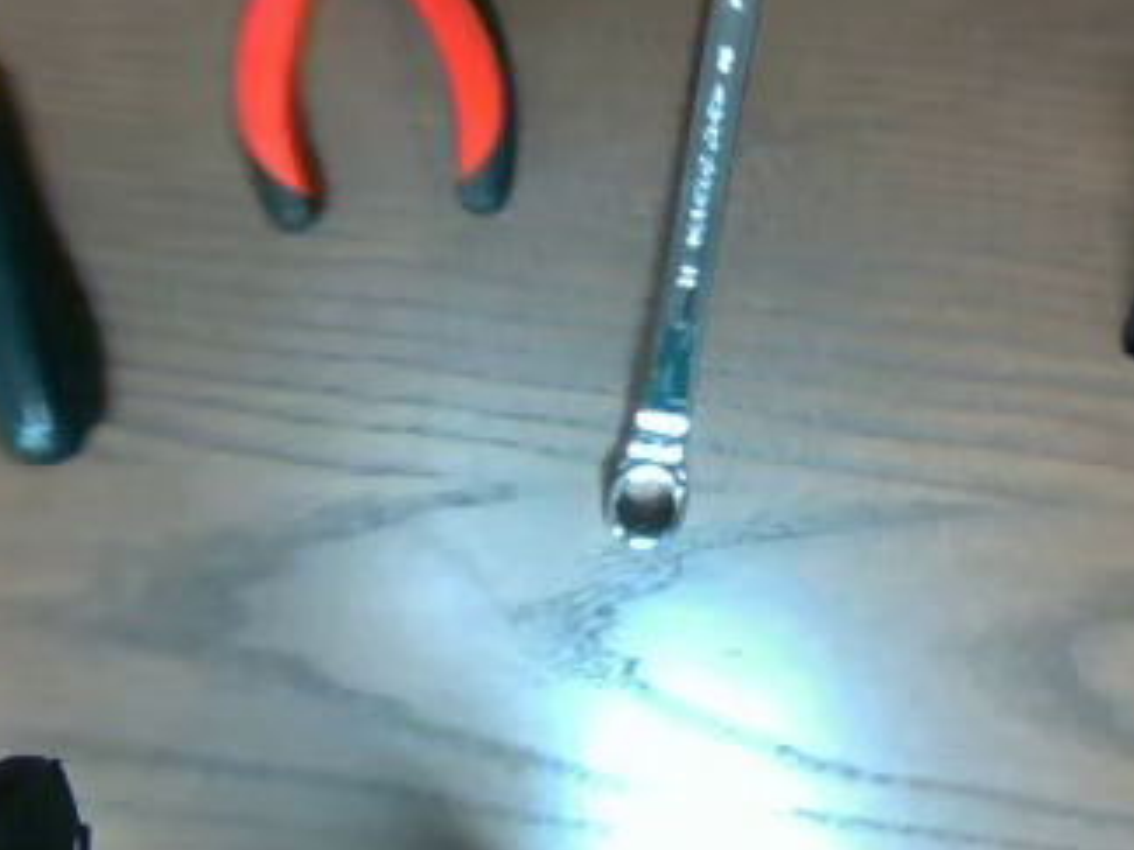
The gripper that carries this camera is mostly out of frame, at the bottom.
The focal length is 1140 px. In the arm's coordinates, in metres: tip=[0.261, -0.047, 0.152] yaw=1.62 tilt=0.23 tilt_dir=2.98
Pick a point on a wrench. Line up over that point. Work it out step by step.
Wrench: pixel (649, 480)
Going straight down, the gripper lands at: (599, 411)
Offset right in the image ≈ 0.011 m
Offset up in the image ≈ -0.016 m
Image right, in the arm's axes = (cos(yaw), sin(yaw)) = (cos(1.62), sin(1.62)) = (-0.049, 0.999)
Image up, in the arm's axes = (-sin(yaw), cos(yaw)) = (-0.999, -0.049)
Move = offset right × image right + offset up × image up = 0.011 × (-0.049, 0.999) + (-0.016) × (-0.999, -0.049) = (0.015, 0.012) m
Target = tip + move = (0.261, -0.047) + (0.015, 0.012) = (0.276, -0.035) m
Length of the move = √(0.015² + 0.012²) = 0.019 m
Lined up before moving (within 0.02 m)? 0.019 < 0.02, so yes
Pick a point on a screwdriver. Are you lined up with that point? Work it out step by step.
Screwdriver: pixel (26, 316)
Going straight down, the gripper lands at: (599, 411)
Offset right in the image ≈ -0.116 m
Offset up in the image ≈ 0.023 m
Image right, in the arm's axes = (cos(yaw), sin(yaw)) = (cos(1.62), sin(1.62)) = (-0.049, 0.999)
Image up, in the arm's axes = (-sin(yaw), cos(yaw)) = (-0.999, -0.049)
Move = offset right × image right + offset up × image up = -0.116 × (-0.049, 0.999) + 0.023 × (-0.999, -0.049) = (-0.017, -0.117) m
Target = tip + move = (0.261, -0.047) + (-0.017, -0.117) = (0.244, -0.164) m
Length of the move = √((-0.017)² + (-0.117)²) = 0.118 m
Lined up (within 0.02 m)? 0.118 ≥ 0.02, so no
